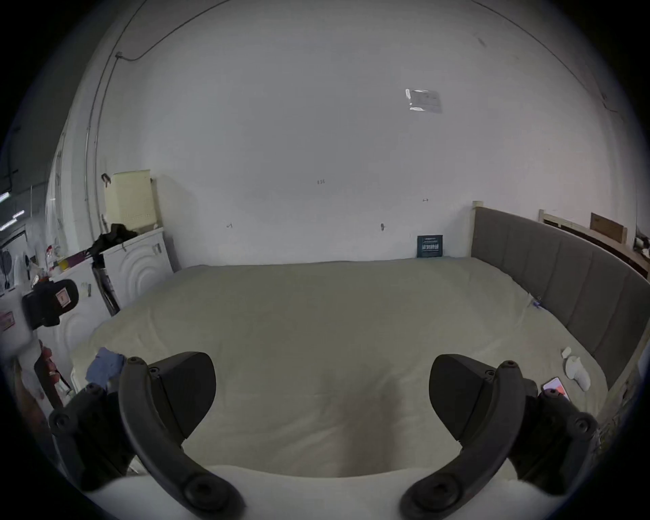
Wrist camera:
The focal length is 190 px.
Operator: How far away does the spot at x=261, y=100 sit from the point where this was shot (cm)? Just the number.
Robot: 87.6
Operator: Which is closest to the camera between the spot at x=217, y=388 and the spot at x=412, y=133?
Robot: spot at x=217, y=388
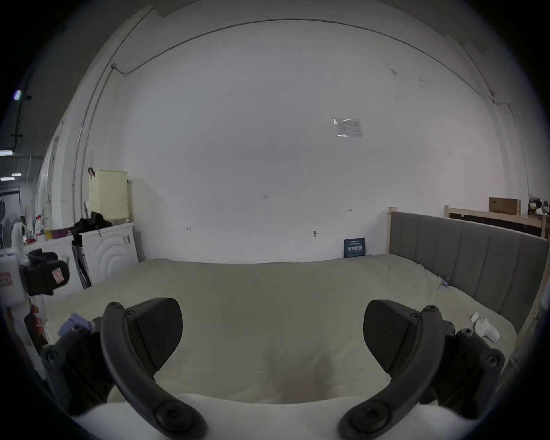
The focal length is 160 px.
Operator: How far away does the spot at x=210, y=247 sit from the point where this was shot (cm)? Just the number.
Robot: 121.0
